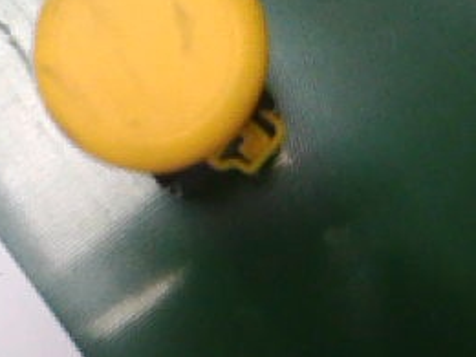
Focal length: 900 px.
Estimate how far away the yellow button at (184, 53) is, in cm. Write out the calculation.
Physical size ≈ 3.5 cm
Opposite edges: (35, 53), (266, 53)
Size in pixels = 266 - 35 = 231 px
Depth = focal length · physical size / size in pixels = 900 · 3.5 / 231 = 13.6 cm
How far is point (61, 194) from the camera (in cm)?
21.8
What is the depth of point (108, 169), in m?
0.22
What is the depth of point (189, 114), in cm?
13.3
